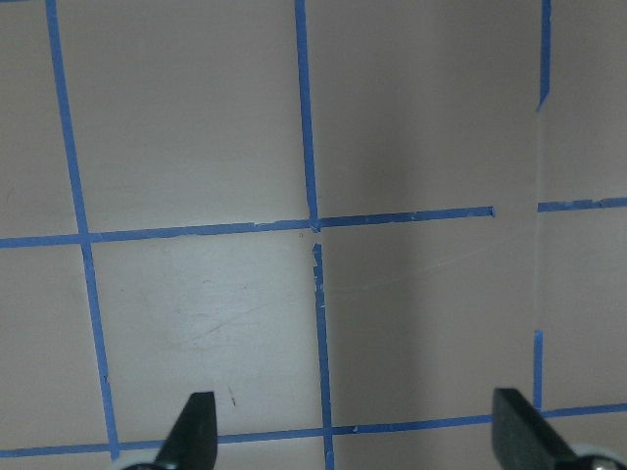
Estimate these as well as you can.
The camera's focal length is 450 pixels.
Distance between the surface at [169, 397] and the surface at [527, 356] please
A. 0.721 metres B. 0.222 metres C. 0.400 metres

C

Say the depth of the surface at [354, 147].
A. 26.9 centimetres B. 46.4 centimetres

B

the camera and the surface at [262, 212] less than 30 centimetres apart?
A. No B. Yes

A

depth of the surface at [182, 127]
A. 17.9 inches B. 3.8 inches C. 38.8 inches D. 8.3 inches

A

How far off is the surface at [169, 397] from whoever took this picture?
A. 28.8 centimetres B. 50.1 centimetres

B

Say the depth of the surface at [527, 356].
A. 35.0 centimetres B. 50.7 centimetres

B

